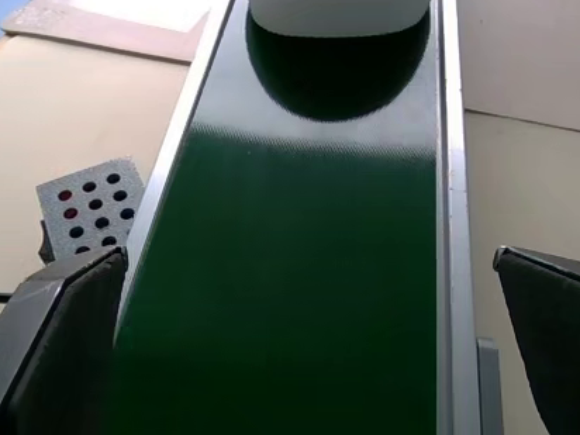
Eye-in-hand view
closer one (pixel (568, 431), pixel (408, 368)):
pixel (568, 431)
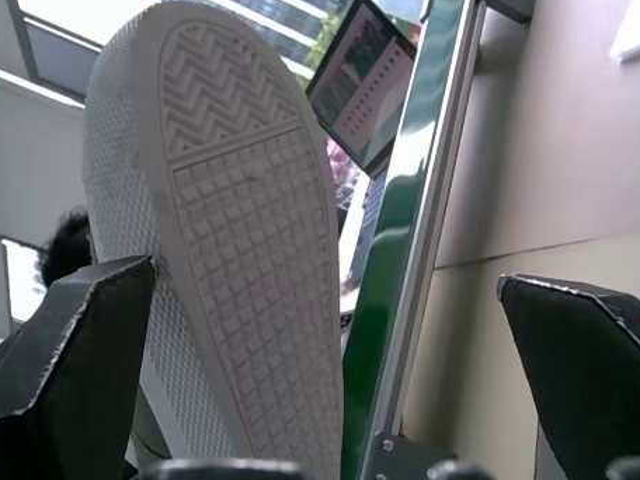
closer one (pixel (319, 258), pixel (226, 442)):
pixel (226, 442)
